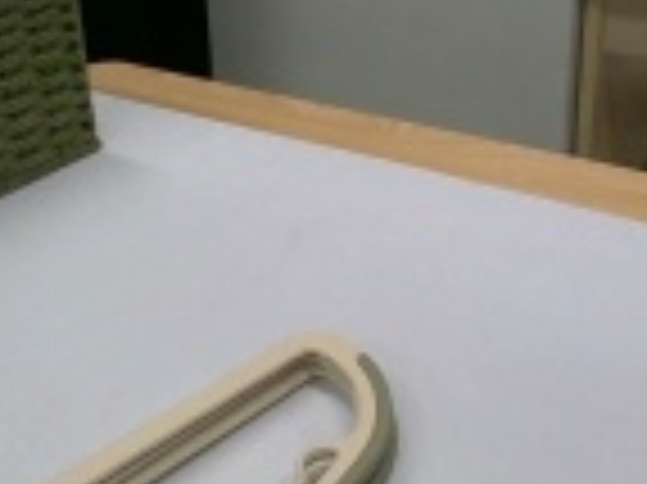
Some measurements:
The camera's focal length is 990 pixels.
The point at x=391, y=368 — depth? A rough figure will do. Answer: Roughly 39 cm.
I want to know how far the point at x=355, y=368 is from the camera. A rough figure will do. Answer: Roughly 37 cm.
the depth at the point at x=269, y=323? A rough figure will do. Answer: Roughly 42 cm.
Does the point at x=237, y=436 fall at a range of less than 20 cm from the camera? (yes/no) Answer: No.
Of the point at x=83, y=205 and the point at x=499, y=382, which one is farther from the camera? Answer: The point at x=83, y=205.
